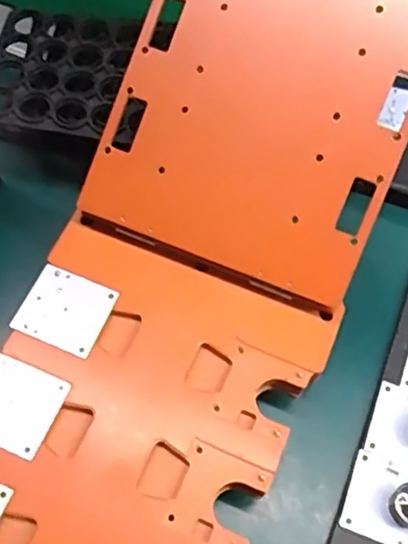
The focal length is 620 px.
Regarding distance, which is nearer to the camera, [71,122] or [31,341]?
[31,341]

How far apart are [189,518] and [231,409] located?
60 millimetres

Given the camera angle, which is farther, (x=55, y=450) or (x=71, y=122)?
(x=71, y=122)

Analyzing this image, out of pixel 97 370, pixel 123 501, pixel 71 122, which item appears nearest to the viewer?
pixel 123 501

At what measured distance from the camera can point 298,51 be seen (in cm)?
34.8

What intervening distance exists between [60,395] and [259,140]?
0.176 meters

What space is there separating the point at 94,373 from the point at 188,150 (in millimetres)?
134

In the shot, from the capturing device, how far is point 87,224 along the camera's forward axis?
36.9 centimetres

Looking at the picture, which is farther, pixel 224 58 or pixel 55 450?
pixel 224 58

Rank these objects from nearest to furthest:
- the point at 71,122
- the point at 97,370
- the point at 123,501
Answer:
the point at 123,501
the point at 97,370
the point at 71,122

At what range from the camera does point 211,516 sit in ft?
0.989

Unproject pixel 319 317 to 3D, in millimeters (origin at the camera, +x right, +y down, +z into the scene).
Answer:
(65, 26, 355)

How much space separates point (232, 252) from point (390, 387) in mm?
124

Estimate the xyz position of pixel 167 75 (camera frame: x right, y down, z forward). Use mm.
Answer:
(-21, -110, 357)

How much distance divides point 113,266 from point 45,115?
113mm

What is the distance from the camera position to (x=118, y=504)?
11.83 inches

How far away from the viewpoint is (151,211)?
14.00 inches

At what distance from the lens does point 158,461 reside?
1.027ft

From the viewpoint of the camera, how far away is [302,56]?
349mm

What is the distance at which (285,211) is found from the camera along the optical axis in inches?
13.61

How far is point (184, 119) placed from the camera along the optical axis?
35.0cm

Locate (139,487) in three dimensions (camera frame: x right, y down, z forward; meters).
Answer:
(-0.033, 0.108, 0.306)

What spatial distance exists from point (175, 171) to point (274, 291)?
8.8cm
